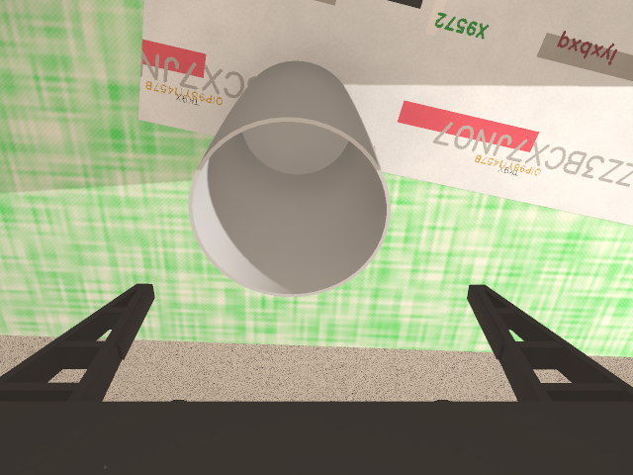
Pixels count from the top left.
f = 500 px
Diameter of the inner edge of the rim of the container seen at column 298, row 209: 5.6 centimeters
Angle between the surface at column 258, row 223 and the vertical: 2°
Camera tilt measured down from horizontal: 60°
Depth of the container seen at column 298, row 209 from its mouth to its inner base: 8.9 centimeters
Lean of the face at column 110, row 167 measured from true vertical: 90°
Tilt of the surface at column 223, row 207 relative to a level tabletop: 89°
